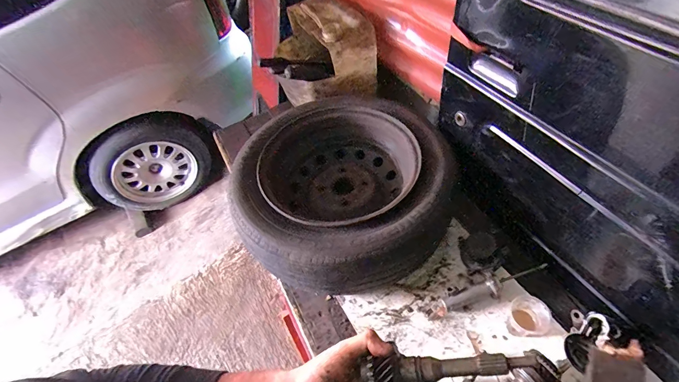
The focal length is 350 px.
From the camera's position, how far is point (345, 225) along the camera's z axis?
0.698m

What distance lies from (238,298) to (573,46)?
143.1cm

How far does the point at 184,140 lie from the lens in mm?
1741

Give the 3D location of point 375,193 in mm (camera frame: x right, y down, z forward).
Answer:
(93, 6, 896)

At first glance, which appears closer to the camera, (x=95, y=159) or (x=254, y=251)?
(x=254, y=251)

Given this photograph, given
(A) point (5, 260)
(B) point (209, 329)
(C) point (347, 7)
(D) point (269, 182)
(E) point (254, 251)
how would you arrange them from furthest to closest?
(A) point (5, 260) → (B) point (209, 329) → (C) point (347, 7) → (D) point (269, 182) → (E) point (254, 251)

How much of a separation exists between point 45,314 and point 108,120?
99.2 cm

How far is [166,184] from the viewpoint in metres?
1.850

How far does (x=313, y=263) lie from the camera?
669 mm

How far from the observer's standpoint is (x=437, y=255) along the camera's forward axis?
0.819 m

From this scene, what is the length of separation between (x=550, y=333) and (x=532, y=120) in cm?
42.0

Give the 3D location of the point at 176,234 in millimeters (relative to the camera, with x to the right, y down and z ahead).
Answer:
(-873, 233, 1853)

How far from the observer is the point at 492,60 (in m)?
0.643

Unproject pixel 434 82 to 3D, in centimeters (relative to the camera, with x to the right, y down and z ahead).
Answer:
(27.5, -31.5, 100.6)

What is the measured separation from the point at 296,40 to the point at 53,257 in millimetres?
1728

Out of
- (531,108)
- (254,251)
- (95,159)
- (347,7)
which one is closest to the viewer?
(531,108)

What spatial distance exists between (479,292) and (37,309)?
2.007 m

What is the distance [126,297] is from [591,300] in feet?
6.006

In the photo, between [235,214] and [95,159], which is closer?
[235,214]

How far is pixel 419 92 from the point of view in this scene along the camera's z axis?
103.8 cm

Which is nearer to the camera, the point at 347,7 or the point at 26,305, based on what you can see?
the point at 347,7

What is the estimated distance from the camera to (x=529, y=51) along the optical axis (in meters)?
0.579

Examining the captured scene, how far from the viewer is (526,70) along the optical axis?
595mm
